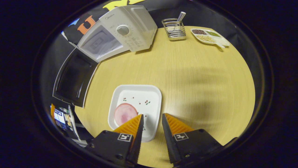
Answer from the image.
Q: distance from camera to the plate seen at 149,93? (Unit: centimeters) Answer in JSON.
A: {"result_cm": 18.1}
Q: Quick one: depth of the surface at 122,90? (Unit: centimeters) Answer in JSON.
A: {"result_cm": 21.5}
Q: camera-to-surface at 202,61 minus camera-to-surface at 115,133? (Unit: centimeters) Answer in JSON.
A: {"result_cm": 9.4}
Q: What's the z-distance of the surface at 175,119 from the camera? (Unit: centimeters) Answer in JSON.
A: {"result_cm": 11.1}
